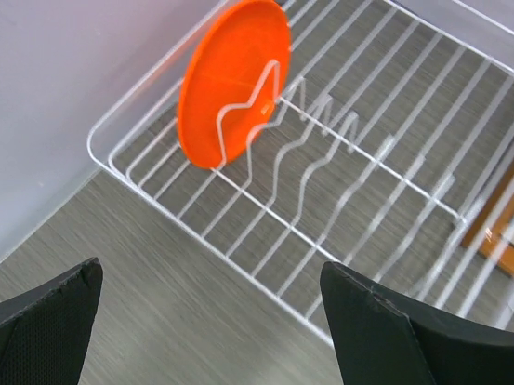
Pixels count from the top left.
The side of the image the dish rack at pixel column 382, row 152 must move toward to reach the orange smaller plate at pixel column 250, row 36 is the left.
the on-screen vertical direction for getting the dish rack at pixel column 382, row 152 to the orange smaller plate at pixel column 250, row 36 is up
